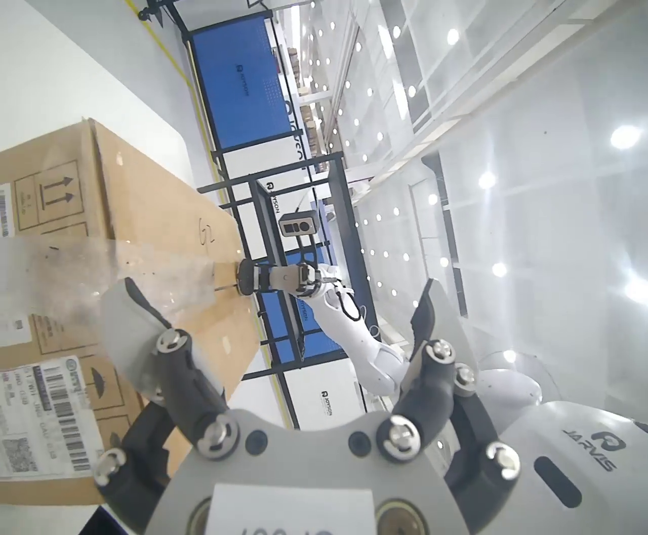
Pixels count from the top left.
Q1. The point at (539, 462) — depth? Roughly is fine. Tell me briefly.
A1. The distance between the lens and the point at (539, 462) is 28 cm.

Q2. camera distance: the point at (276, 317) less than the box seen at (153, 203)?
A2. no

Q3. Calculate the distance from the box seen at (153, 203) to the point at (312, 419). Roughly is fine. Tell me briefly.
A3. From the box seen at (153, 203) to the point at (312, 419) it is 393 cm.

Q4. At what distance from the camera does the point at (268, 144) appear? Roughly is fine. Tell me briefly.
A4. Looking through the camera, the point at (268, 144) is about 301 cm away.

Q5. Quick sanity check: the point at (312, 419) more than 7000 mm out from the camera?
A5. no

